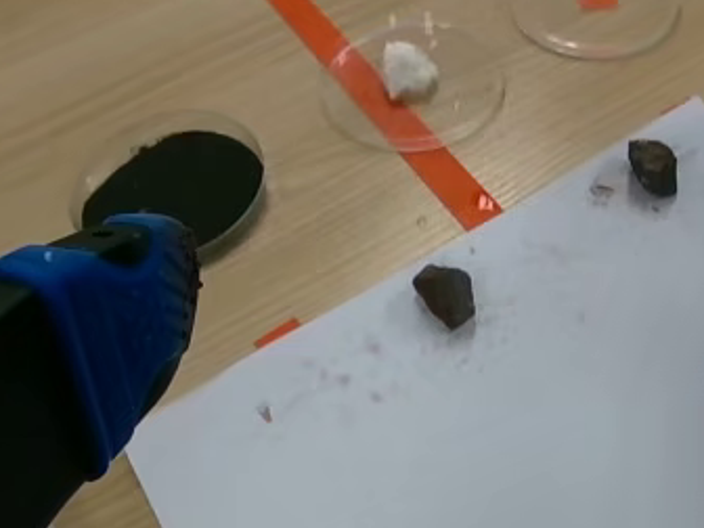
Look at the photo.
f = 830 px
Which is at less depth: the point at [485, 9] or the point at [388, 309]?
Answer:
The point at [388, 309]
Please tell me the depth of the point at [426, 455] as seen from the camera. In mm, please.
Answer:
302 mm
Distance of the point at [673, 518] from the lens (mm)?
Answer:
275 mm
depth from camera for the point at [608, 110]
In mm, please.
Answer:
387 mm
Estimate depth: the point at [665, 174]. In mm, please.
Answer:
342 mm
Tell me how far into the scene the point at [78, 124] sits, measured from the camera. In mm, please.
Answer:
430 mm
